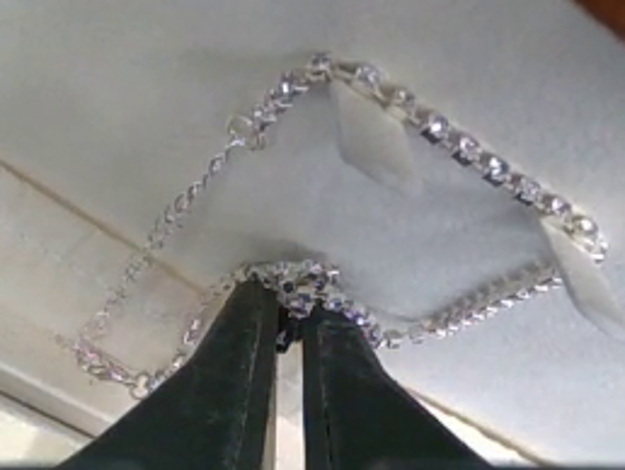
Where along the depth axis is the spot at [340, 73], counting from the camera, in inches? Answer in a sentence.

The estimated depth of the spot at [340, 73] from the camera is 3.6 in.

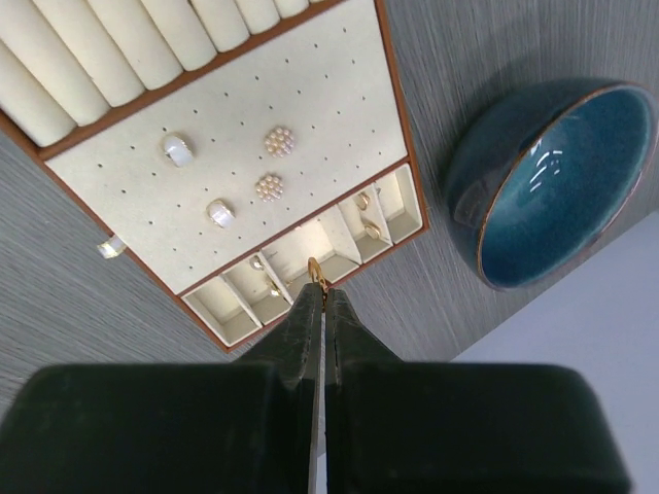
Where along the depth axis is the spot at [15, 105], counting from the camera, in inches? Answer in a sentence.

The estimated depth of the spot at [15, 105] from the camera is 5.5 in.

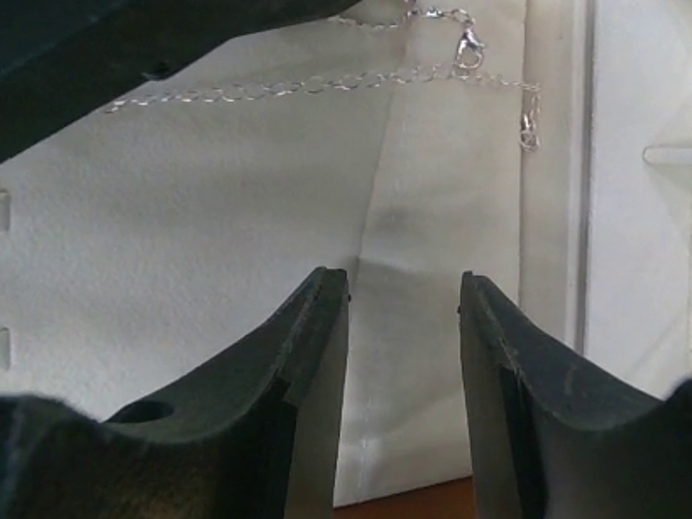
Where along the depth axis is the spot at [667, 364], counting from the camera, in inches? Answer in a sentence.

The estimated depth of the spot at [667, 364] from the camera is 7.4 in.

